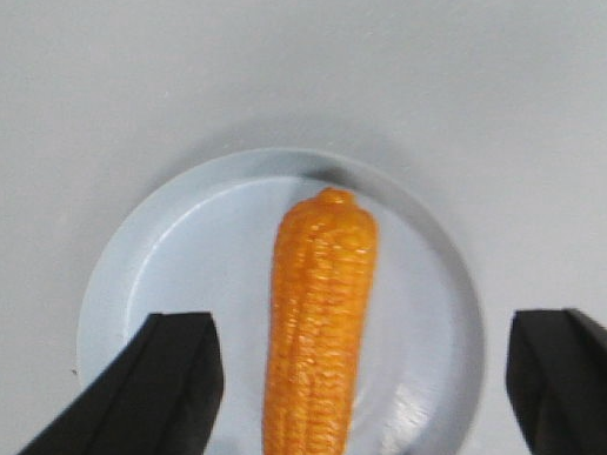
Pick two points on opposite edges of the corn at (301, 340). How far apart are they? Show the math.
Actual size ≈ 3.7 cm
Edge pixels: (270, 337), (358, 348)
Apparent size = sqrt((358 - 270)^2 + (348 - 337)^2) = 89 px
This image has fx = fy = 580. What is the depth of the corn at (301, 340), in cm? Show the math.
Depth = focal length * actual size / apparent size = 580 * 3.7 / 89 = 24.1 cm
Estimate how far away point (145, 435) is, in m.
0.08
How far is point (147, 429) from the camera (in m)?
0.08
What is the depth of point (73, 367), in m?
0.29
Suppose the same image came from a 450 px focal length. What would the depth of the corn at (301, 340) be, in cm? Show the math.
Depth = focal length * actual size / apparent size = 450 * 3.7 / 89 = 18.7 cm
